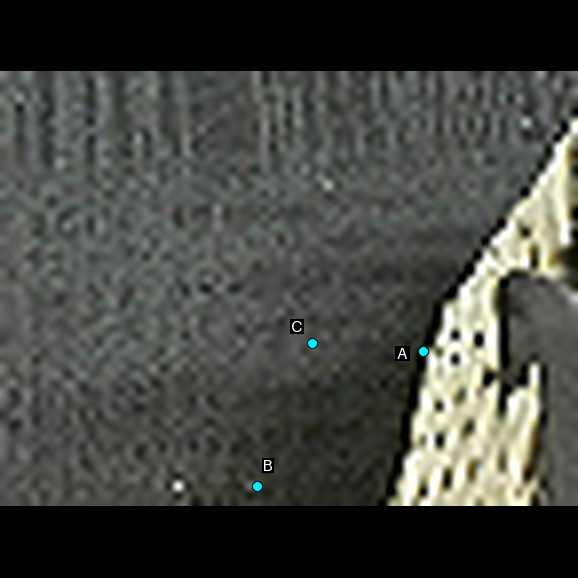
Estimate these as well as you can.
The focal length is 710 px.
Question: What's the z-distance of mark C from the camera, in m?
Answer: 0.329 m.

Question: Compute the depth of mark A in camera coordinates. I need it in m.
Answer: 0.329 m.

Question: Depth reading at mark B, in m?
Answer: 0.302 m.

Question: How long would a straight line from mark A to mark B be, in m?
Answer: 0.098 m.

